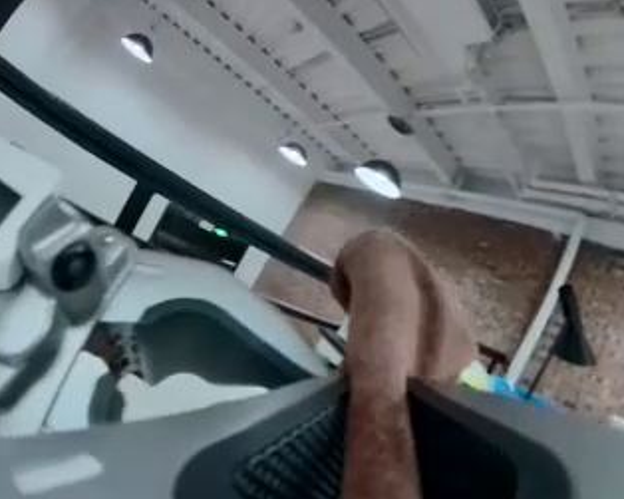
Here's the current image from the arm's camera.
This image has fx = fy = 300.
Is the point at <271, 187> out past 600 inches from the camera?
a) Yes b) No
b
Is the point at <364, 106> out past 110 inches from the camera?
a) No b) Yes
b
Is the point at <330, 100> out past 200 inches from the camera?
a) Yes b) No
b
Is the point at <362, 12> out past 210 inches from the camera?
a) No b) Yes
a
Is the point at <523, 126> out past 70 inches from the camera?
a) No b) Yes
b
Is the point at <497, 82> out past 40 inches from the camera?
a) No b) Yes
b
